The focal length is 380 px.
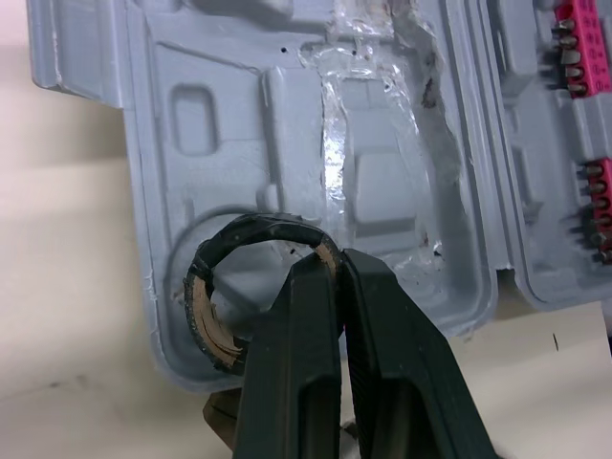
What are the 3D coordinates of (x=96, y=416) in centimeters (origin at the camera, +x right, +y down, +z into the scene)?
(-6.4, 5.8, 11.5)

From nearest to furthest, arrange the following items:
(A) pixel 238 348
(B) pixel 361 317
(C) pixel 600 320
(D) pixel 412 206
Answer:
(B) pixel 361 317, (A) pixel 238 348, (D) pixel 412 206, (C) pixel 600 320

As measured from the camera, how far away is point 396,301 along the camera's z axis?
0.073m

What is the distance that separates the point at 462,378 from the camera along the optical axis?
6.1 cm

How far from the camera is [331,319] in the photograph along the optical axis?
2.72 inches

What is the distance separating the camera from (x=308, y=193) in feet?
0.419

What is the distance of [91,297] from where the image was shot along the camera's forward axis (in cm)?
11.6

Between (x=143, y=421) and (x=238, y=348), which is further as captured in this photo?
(x=143, y=421)

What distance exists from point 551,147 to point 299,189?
114mm

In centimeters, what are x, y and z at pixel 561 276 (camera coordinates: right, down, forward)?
(10.7, 1.9, 15.3)

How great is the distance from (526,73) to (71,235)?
180 millimetres

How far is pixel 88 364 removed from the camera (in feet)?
0.378

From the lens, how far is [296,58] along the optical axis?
0.432 ft

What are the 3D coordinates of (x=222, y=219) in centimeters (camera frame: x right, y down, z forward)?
(-2.5, -0.3, 11.7)

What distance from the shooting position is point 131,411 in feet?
0.381

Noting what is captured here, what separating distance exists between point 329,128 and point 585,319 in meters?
0.146

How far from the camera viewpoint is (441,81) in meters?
0.148

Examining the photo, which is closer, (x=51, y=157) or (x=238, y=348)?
(x=238, y=348)

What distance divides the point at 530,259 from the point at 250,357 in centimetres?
12.6

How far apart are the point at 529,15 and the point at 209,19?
133 millimetres

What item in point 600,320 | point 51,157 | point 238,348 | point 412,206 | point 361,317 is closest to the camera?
point 361,317

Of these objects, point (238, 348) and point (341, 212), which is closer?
point (238, 348)

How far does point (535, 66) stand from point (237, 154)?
130 mm
